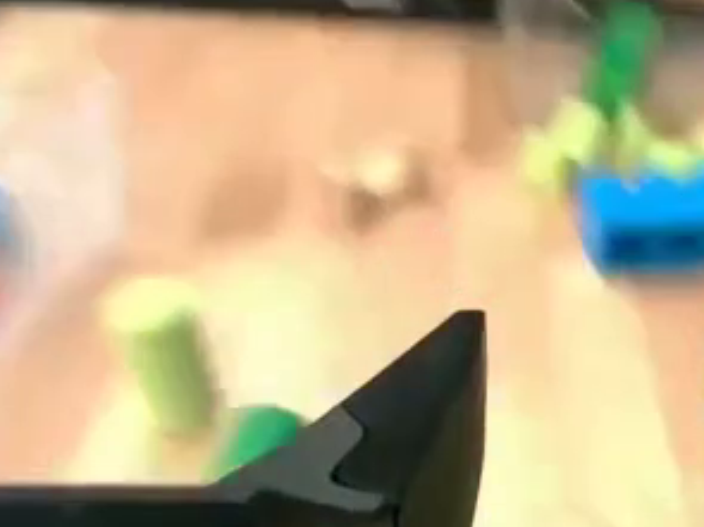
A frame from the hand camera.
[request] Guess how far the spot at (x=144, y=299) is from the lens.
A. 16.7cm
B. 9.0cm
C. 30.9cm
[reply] C.
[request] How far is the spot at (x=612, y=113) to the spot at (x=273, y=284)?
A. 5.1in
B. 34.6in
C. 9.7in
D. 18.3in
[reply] C.
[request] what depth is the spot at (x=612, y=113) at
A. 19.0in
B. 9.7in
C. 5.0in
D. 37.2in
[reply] A.
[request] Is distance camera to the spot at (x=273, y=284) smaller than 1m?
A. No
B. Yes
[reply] B.
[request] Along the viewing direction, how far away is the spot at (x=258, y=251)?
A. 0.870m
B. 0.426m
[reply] B.
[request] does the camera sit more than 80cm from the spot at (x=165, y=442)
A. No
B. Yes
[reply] A.
